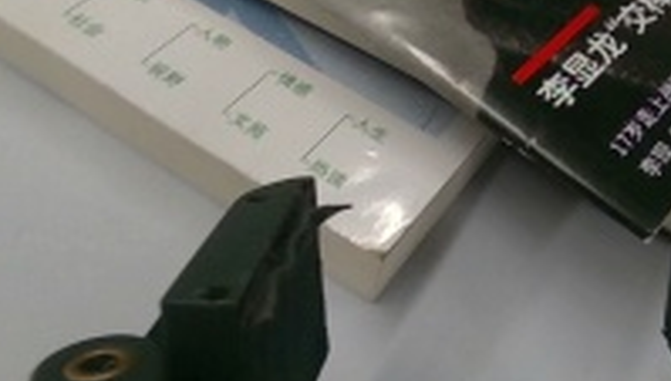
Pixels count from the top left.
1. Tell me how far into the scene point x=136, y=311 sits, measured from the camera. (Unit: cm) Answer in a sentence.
Seen from the camera, point x=136, y=311 lies at a depth of 15.4 centimetres.
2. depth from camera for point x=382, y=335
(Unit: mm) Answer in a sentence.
In this image, the depth of point x=382, y=335 is roughly 150 millimetres.
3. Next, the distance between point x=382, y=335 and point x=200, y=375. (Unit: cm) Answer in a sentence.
distance from point x=382, y=335 to point x=200, y=375 is roughly 7.7 centimetres
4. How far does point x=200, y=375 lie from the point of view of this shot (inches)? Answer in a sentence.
Point x=200, y=375 has a depth from the camera of 3.1 inches.
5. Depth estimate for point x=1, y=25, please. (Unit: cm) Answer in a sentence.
Point x=1, y=25 is at a depth of 17.7 centimetres.
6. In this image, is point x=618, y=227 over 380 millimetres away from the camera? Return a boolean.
False
